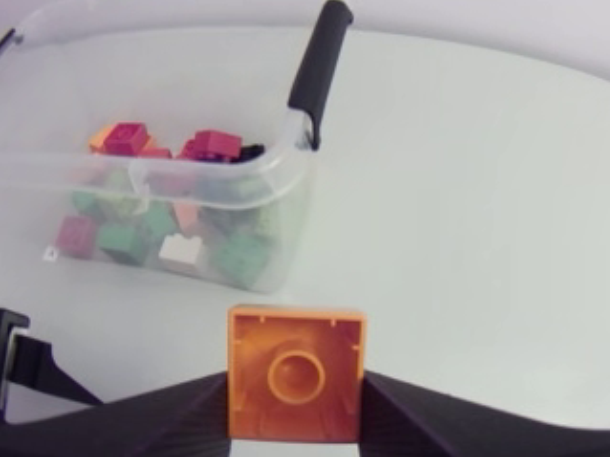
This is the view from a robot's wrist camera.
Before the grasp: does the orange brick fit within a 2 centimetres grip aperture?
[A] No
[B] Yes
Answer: [A] No
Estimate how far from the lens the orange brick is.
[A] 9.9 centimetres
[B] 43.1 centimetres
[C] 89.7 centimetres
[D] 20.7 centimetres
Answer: [A] 9.9 centimetres
